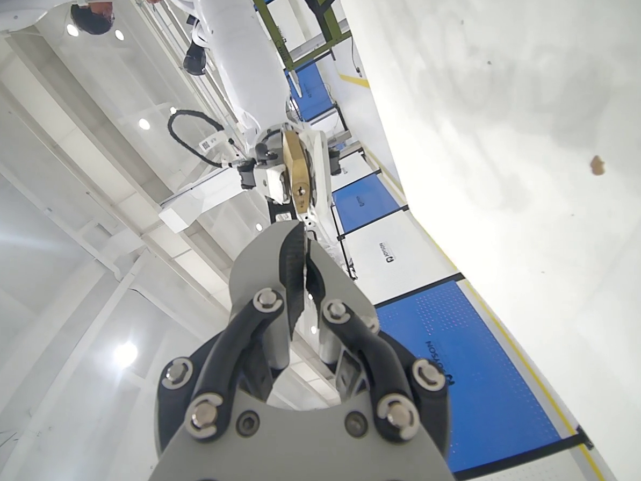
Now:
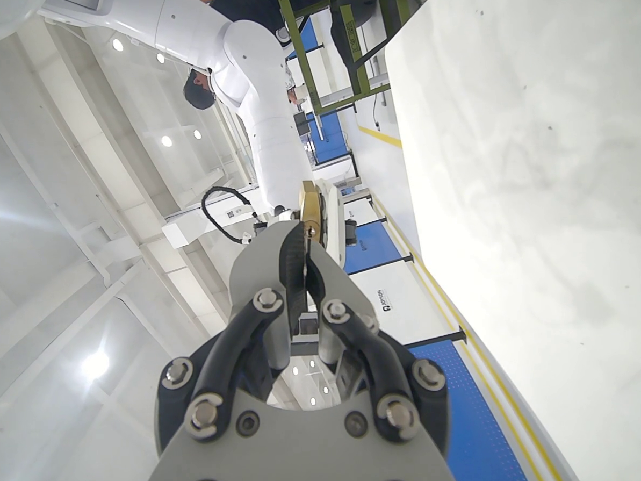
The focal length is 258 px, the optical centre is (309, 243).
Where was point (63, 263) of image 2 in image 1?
[71, 265]
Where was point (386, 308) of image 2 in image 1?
[389, 259]
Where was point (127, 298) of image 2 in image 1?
[140, 288]
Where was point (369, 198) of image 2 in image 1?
[361, 150]
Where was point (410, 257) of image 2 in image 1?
[407, 205]
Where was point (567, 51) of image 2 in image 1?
out of view
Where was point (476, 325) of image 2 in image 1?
[460, 265]
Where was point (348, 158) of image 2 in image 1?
[334, 111]
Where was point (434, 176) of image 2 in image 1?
[405, 124]
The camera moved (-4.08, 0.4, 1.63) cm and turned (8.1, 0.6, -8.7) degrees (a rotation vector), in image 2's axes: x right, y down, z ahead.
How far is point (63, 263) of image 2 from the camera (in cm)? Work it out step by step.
Match in image 1: (71, 265)
Lens distortion: too large to triangulate
Depth by eye ≈ 268.2 cm
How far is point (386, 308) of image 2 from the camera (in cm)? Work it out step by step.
Match in image 1: (389, 259)
Lens distortion: small
Corrected for the turn = (389, 259) rotated by (-8.1, -0.6, 8.7) degrees = (382, 308)
Shift in x = 382 - 386 = -4 px, too small to triangulate
Depth by eye ≈ 300.2 cm
